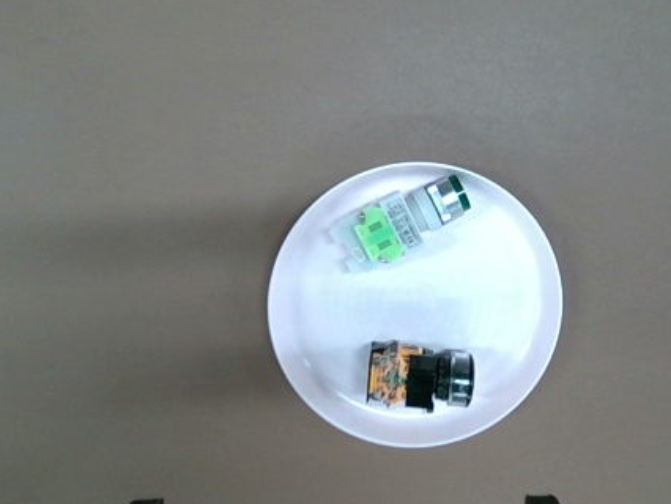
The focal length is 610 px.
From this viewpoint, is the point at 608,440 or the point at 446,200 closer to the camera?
the point at 446,200

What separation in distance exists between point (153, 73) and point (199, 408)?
217 mm

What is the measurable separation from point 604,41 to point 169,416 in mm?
369

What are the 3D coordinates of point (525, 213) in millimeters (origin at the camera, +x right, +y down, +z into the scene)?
(115, -23, 362)

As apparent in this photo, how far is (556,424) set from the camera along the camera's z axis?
0.404 meters

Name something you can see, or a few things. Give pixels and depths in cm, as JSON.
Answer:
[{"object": "orange switch", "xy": [416, 374], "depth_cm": 37.4}, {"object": "small white plate", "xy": [507, 300], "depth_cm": 39.0}]

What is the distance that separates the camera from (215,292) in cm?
40.2

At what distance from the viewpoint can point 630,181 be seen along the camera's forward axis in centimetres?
37.5

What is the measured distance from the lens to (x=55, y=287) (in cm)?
40.7

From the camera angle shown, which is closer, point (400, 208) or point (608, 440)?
point (400, 208)

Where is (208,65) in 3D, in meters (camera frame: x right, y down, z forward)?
(-0.075, -0.112, 0.379)

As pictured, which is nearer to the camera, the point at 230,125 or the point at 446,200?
the point at 446,200

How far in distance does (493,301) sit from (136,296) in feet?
0.763

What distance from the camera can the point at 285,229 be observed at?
393mm

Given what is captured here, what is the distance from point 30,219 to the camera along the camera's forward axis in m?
0.401

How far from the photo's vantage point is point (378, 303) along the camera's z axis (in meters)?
0.396

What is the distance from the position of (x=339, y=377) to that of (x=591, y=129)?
226 mm

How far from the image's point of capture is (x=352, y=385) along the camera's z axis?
0.404 meters
